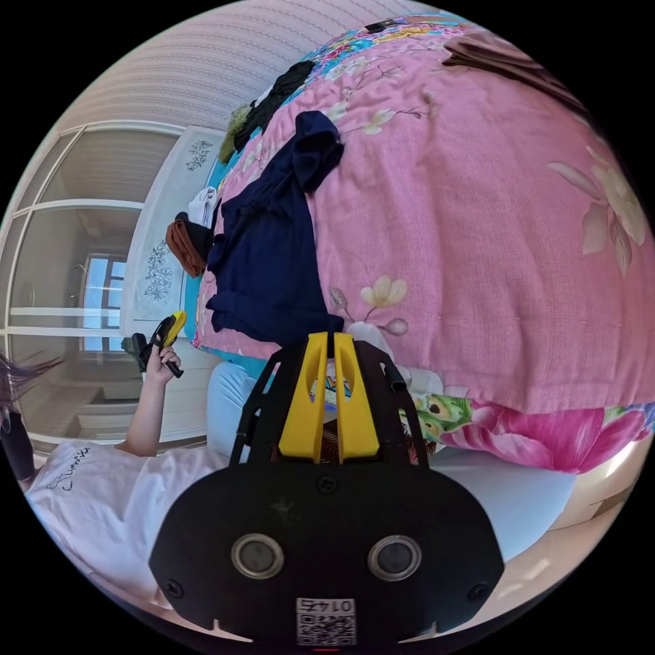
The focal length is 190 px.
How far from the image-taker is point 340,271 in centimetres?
17.5

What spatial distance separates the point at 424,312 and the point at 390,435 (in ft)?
0.302

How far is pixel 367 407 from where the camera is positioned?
7.3 cm

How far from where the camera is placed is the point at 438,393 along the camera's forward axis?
0.420ft

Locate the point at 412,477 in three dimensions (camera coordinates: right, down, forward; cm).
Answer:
(2.5, 4.2, 4.4)

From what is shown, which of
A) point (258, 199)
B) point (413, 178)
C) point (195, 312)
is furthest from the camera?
point (195, 312)

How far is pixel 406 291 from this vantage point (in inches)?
5.12

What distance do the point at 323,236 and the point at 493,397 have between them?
8.56 inches

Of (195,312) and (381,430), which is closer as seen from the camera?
(381,430)

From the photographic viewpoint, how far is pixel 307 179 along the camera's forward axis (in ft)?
0.608

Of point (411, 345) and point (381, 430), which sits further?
point (411, 345)

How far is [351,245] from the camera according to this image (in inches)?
6.48

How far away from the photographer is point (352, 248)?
163mm

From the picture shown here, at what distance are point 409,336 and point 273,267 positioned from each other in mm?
201

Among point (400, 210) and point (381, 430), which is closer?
point (381, 430)

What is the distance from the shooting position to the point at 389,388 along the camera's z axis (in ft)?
0.261

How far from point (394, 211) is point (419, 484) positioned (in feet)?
0.555

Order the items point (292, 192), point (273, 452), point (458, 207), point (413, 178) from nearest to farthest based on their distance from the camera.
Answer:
point (273, 452) < point (458, 207) < point (413, 178) < point (292, 192)

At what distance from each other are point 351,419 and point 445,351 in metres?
0.088

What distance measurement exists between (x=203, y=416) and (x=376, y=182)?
1.724 m

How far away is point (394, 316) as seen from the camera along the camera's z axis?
138 mm

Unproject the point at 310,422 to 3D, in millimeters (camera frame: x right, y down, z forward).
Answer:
(-6, 33, 67)

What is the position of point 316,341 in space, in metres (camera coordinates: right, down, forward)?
(-0.006, 0.004, 0.110)
